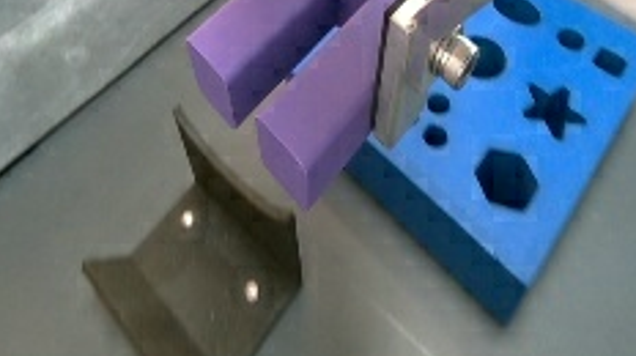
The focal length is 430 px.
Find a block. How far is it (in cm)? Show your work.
Pixel: (489, 176)
Opposite edges: (426, 247), (583, 3)
Apparent size = √((583 − 426)² + (247 − 3)²) = 290 px
Physical size ≈ 23.6 cm
Distance from the camera = focal length × physical size ÷ apparent size = 430 × 23.6 ÷ 290 = 35.0 cm
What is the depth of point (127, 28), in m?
0.46
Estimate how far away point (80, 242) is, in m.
0.36
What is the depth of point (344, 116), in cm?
12.1
